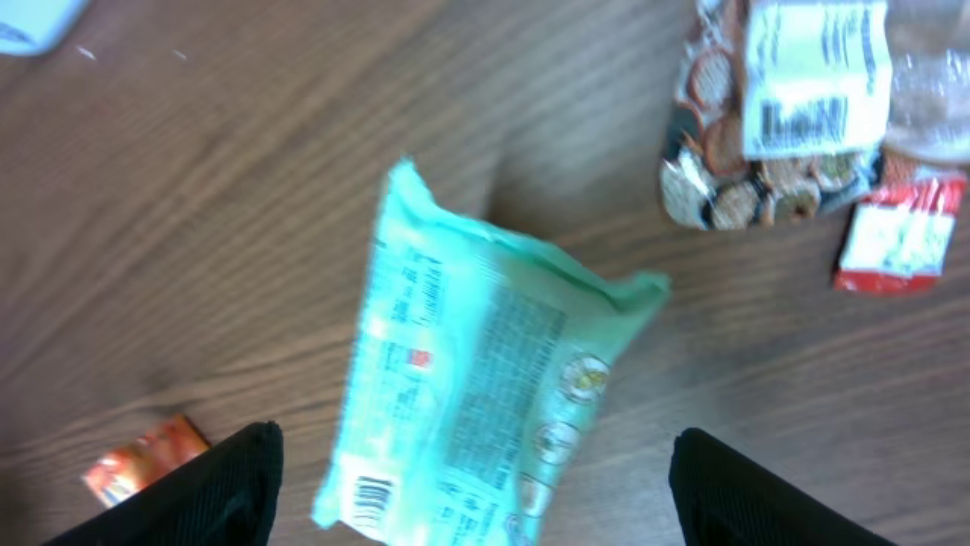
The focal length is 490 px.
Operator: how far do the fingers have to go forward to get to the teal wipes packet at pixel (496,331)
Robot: 4.1 cm
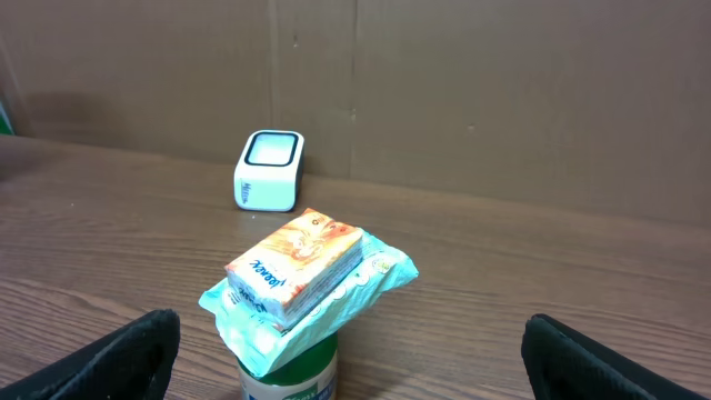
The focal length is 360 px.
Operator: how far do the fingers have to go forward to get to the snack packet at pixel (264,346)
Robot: 7.1 cm
